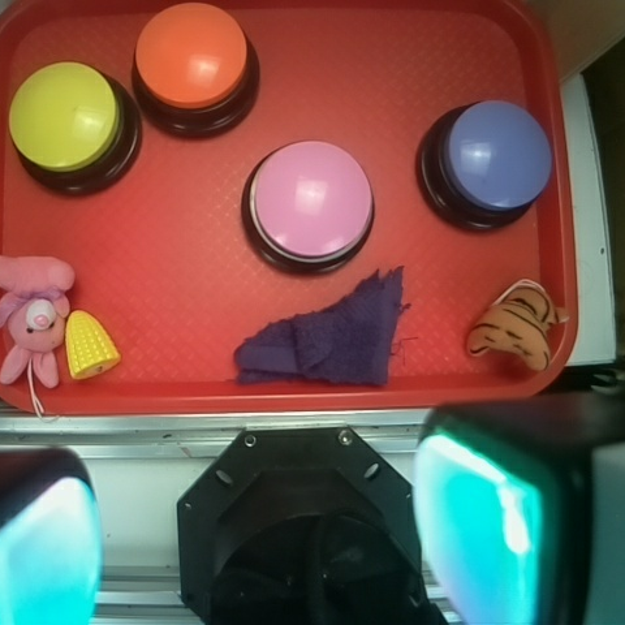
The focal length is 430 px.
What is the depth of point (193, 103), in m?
0.270
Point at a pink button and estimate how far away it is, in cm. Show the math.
Pixel: (310, 199)
Opposite edges: (250, 202), (373, 202)
Size in the image = 373 - 250 = 123 px
Actual size ≈ 7.6 cm
Distance = focal length · actual size / size in the image = 430 · 7.6 / 123 = 26.6 cm
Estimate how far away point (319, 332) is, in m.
0.262
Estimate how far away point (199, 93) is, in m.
0.268
